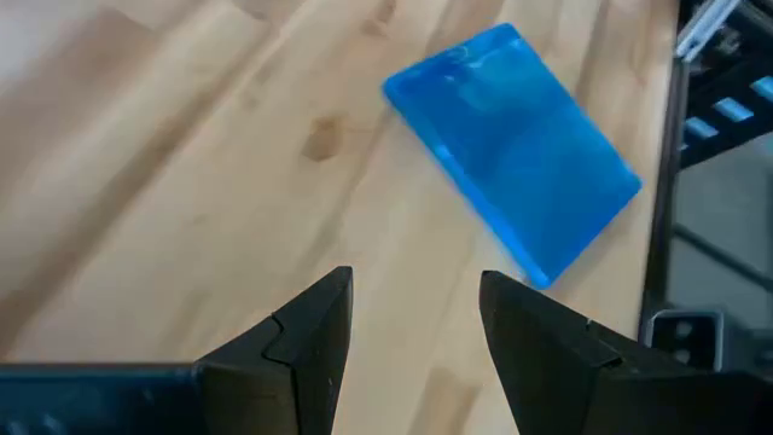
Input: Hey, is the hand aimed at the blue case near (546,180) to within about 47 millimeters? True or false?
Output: False.
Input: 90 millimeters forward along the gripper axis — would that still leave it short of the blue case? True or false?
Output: True.
